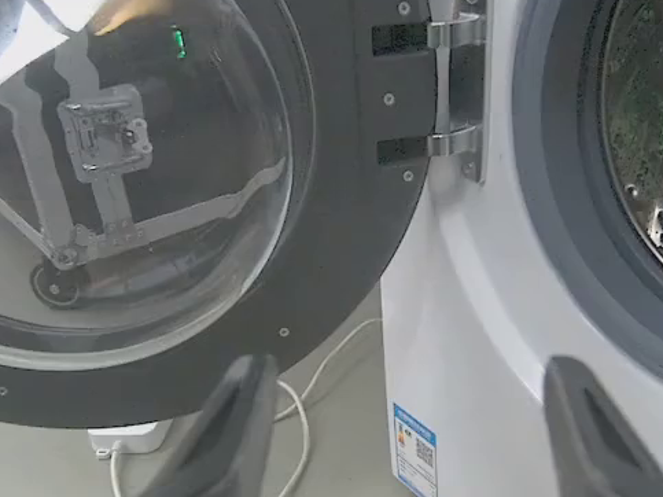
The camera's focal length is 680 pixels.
**Question:** Compute the depth of the washing machine door near (354, 192) in camera coordinates.
1) 496mm
2) 978mm
**Answer:** 1) 496mm

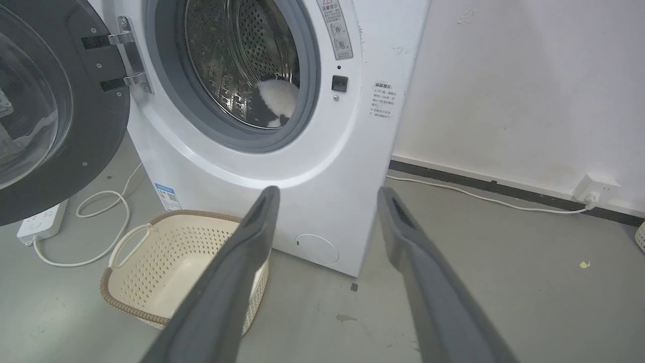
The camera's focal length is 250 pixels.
**Question:** Compute the depth of the spot at pixel (71, 341) in camera coordinates.
1) 4483mm
2) 2156mm
3) 499mm
4) 1037mm
**Answer:** 3) 499mm

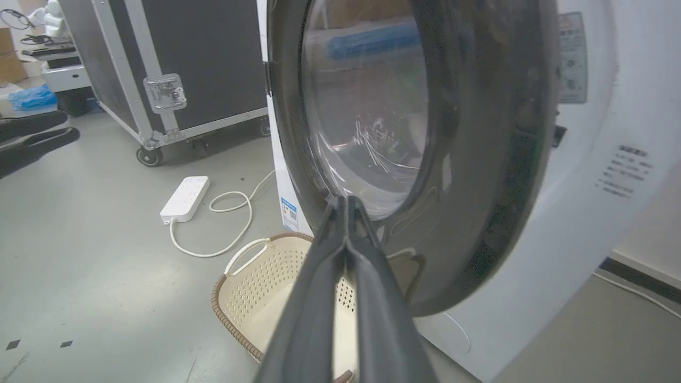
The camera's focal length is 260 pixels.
**Question:** Compute the depth of the spot at pixel (227, 281) in camera coordinates.
1) 518mm
2) 317mm
**Answer:** 1) 518mm

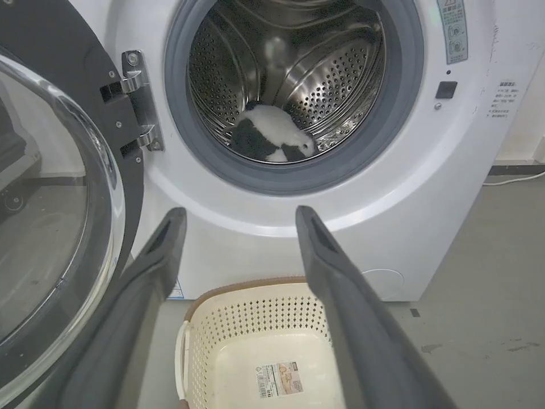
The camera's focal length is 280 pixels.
**Question:** Compute the depth of the spot at pixel (352, 141) in camera coordinates.
1) 240mm
2) 122mm
3) 471mm
**Answer:** 3) 471mm

